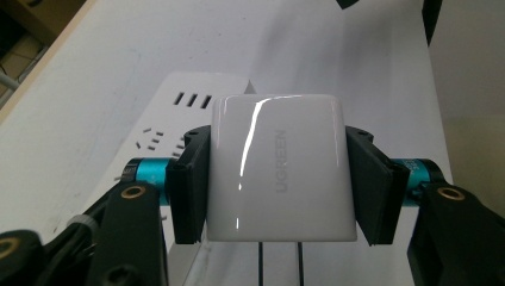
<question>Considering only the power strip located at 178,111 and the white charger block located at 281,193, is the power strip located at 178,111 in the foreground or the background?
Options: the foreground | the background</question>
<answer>the background</answer>
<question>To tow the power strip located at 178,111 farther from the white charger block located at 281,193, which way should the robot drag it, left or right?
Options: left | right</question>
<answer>left</answer>
